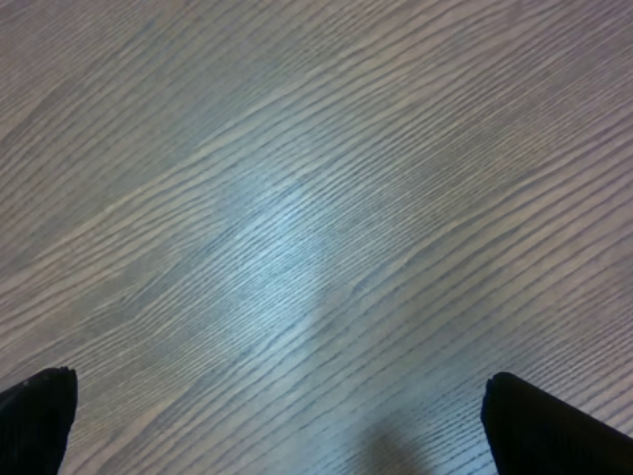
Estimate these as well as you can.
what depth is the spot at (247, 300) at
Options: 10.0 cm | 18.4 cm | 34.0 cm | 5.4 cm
34.0 cm
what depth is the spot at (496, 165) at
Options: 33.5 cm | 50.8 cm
33.5 cm
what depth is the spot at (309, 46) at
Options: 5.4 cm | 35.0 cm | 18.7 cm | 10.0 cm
35.0 cm
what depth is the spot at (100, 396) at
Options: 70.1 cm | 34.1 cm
34.1 cm
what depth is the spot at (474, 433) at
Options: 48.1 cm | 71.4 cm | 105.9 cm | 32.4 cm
32.4 cm
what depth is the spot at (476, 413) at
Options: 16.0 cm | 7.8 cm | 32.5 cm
32.5 cm
